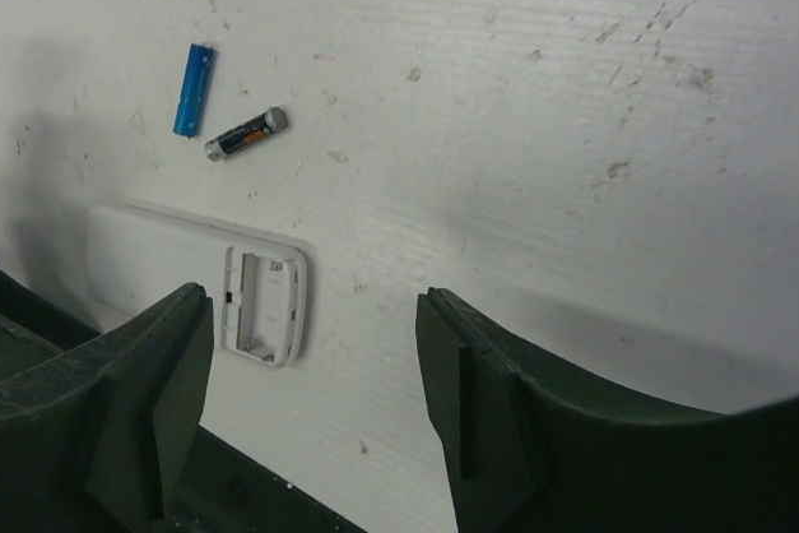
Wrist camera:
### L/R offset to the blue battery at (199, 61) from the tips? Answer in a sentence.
The left/right gap between the gripper fingers and the blue battery at (199, 61) measures 54 millimeters left.

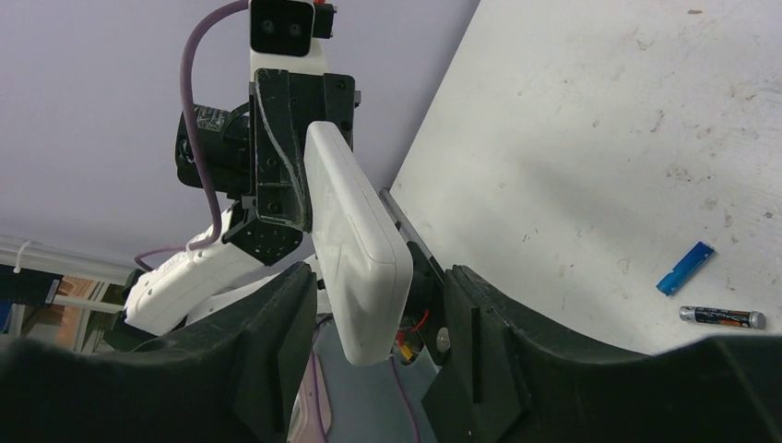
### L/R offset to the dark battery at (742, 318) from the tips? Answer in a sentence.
The left/right gap between the gripper fingers and the dark battery at (742, 318) measures 214 millimeters right.

